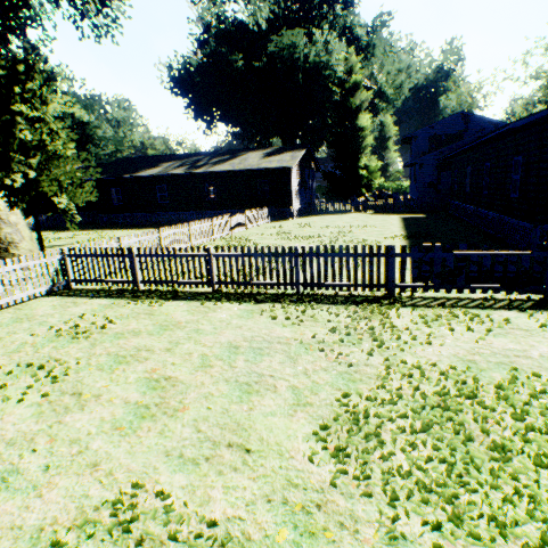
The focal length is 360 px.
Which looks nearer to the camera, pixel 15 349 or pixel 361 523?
pixel 361 523

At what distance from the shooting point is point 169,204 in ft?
116

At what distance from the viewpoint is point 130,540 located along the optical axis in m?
3.12

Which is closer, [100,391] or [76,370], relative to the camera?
[100,391]

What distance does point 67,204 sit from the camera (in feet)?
46.9

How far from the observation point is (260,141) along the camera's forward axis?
45.8 m

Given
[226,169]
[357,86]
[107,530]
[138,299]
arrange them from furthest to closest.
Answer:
1. [357,86]
2. [226,169]
3. [138,299]
4. [107,530]

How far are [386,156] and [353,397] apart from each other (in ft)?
252

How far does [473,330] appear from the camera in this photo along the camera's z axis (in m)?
6.55

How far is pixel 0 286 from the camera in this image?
33.4 feet

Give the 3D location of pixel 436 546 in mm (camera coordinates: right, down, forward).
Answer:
(1281, 2135, 2719)

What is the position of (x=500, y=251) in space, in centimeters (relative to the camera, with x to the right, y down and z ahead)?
(533, -53, 816)

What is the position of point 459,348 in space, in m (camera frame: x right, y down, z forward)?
(3.20, 1.28, 6.00)

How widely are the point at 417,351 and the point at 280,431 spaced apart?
2961 millimetres

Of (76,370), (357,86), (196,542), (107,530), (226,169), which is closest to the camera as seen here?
(196,542)

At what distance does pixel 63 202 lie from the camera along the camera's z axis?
14008 mm

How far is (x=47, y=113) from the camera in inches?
522

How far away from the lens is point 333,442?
4.03 m

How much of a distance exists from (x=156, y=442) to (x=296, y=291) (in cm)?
608

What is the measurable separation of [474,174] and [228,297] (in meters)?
19.4

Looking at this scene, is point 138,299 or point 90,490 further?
point 138,299

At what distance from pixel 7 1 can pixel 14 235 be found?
68.2 ft

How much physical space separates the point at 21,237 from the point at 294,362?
15324mm
